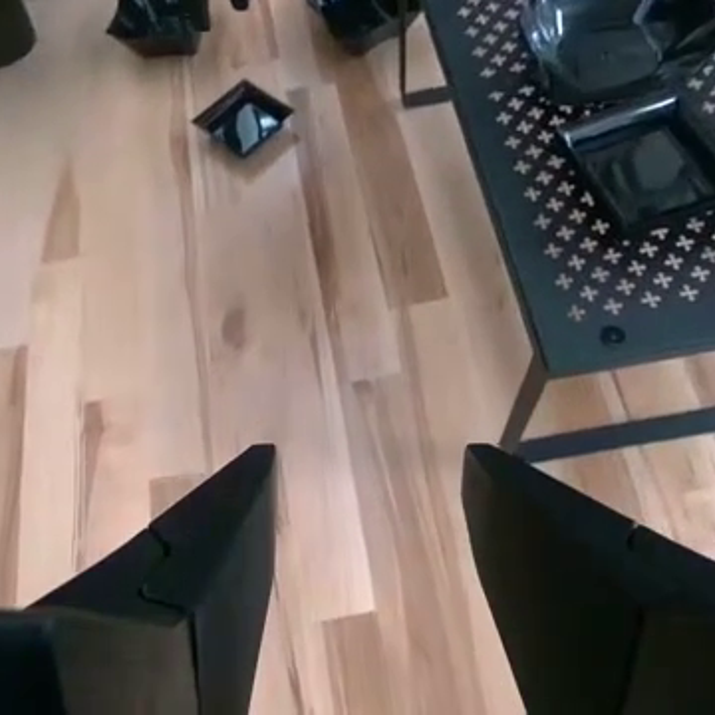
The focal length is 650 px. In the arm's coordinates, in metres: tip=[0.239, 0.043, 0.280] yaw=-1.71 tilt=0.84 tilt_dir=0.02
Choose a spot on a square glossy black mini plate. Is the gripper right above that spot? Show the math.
Square glossy black mini plate: at (656, 161)
Going straight down, the gripper lands at: (424, 619)
Offset right in the picture ~ 0.120 m
Offset up in the picture ~ 0.175 m
Picture right, in the arm's axes = (cos(yaw), sin(yaw)) = (cos(-1.71), sin(-1.71)) = (-0.139, -0.990)
Picture up, in the arm's axes = (-sin(yaw), cos(yaw)) = (0.990, -0.139)
Move = offset right * picture right + offset up * picture up = 0.120 * (-0.139, -0.990) + 0.175 * (0.990, -0.139) = (0.157, -0.143) m
Goal = tip + move = (0.239, 0.043) + (0.157, -0.143) = (0.396, -0.100) m
Length of the move = sqrt(0.157**2 + (-0.143)**2) = 0.212 m
Lined up (within 0.02 m)? 0.212 >= 0.02, so no
